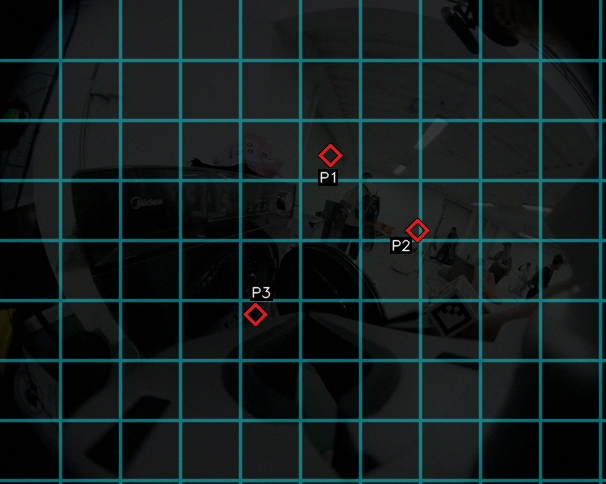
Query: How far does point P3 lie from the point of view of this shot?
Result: The image puts point P3 at a depth of 2 feet.
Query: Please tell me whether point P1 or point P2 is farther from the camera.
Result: In terms of distance to the camera, between point P1 and point P2 the larger belongs to point P2.
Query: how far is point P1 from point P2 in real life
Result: The 3D distance between point P2 and point P1 comes to 13 feet.
